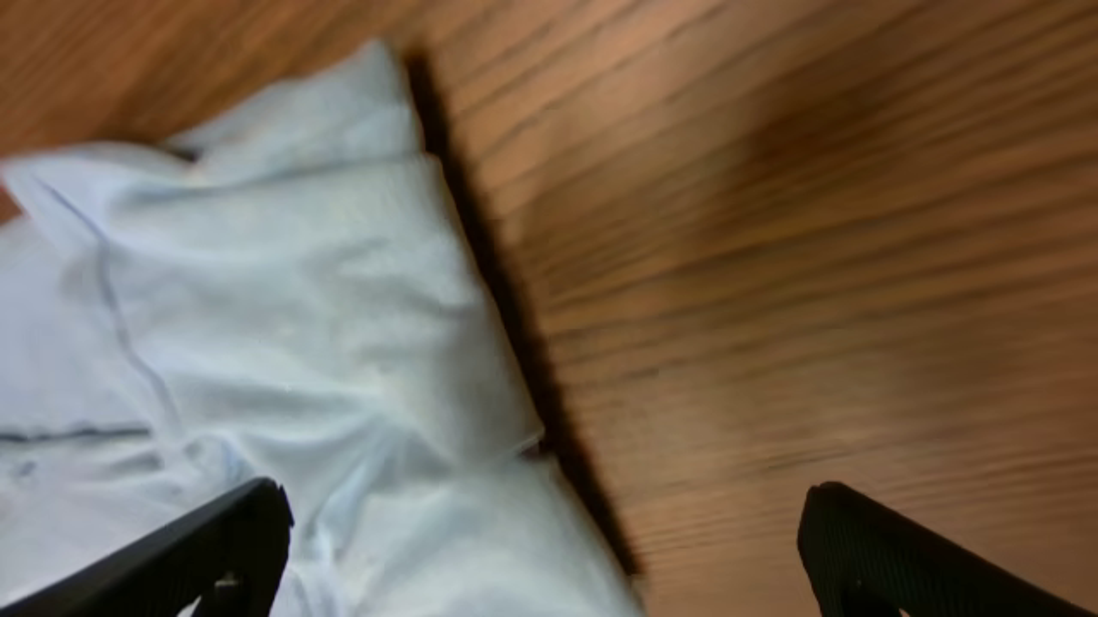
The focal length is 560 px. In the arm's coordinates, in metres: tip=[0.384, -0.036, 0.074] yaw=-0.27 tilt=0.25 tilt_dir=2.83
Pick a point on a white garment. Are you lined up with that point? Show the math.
White garment: at (249, 328)
Spot straight below the gripper: (611, 319)
Gap right in the picture ≈ -0.123 m
Gap up in the picture ≈ -0.014 m
Picture right, in the arm's axes = (cos(yaw), sin(yaw)) = (cos(-0.27), sin(-0.27)) = (0.964, -0.267)
Picture up, in the arm's axes = (-sin(yaw), cos(yaw)) = (0.267, 0.964)
Move = gap right · picture right + gap up · picture up = -0.123 · (0.964, -0.267) + (-0.014) · (0.267, 0.964) = (-0.122, 0.019) m
Goal = tip + move = (0.384, -0.036) + (-0.122, 0.019) = (0.262, -0.017) m
Length of the move = √((-0.122)² + 0.019²) = 0.123 m
Lined up (within 0.02 m)? 0.123 ≥ 0.02, so no
